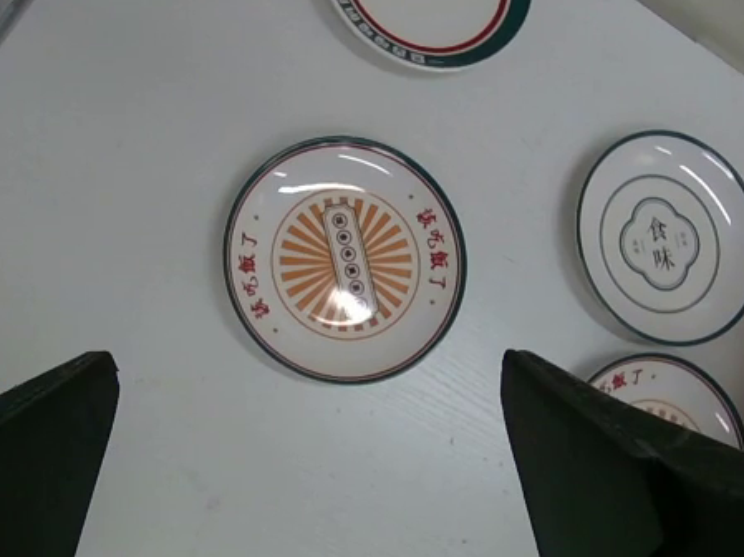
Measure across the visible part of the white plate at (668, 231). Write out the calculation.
True size ≈ 18.0 cm
Edge pixels: (635, 134), (704, 340)
Apparent size = √((704 − 635)² + (340 − 134)²) = 217 px
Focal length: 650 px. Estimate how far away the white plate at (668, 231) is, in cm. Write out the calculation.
Distance = focal length × true size ÷ apparent size = 650 × 18.0 ÷ 217 = 53.9 cm
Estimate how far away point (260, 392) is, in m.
0.452
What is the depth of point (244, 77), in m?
0.476
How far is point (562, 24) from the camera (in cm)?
54.5
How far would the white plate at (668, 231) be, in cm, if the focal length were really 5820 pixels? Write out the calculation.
Distance = focal length × true size ÷ apparent size = 5820 × 18.0 ÷ 217 = 482.8 cm
